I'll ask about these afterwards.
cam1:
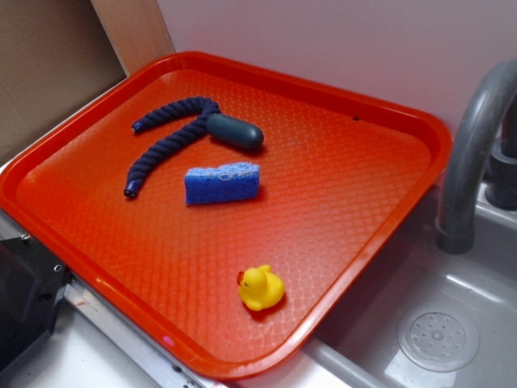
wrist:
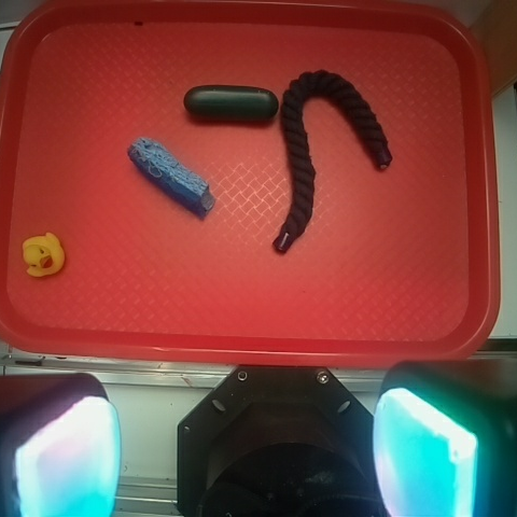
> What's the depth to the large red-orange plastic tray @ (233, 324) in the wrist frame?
27.8 cm
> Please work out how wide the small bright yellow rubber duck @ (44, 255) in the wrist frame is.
2.9 cm
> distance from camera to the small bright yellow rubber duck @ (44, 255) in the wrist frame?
26.3 cm
